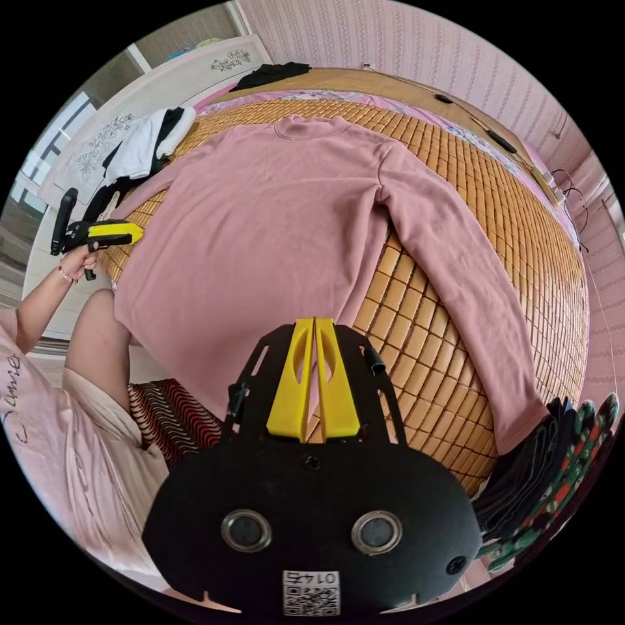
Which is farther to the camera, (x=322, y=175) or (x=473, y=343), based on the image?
(x=322, y=175)

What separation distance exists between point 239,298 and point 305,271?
0.330 feet

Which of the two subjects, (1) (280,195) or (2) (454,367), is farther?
(1) (280,195)

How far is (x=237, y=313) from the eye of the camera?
9.56 inches

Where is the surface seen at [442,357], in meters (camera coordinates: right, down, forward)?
(0.173, 0.051, 0.206)

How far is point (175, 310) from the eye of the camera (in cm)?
26.1

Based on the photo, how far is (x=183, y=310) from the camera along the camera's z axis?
25.8 centimetres

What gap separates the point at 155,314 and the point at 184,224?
0.622 ft

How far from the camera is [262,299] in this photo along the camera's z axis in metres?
0.241

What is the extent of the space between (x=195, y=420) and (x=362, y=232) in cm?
56.1

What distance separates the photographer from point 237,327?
0.788ft

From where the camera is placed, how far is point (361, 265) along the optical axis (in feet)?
0.764

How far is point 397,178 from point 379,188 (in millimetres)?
63

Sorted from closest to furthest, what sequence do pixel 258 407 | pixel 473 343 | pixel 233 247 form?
pixel 258 407, pixel 473 343, pixel 233 247

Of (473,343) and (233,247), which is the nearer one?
(473,343)

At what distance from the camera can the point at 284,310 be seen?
236 mm

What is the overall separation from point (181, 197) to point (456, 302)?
1.932 feet

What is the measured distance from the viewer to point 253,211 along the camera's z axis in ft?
0.881

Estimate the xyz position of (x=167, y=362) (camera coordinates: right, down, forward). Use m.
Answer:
(-0.250, 0.074, 0.249)

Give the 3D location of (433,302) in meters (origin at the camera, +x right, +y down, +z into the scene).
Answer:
(0.164, -0.023, 0.219)

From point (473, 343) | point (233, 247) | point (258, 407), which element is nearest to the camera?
point (258, 407)

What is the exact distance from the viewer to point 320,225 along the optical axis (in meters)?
0.246

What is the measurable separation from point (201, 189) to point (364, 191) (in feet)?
1.180
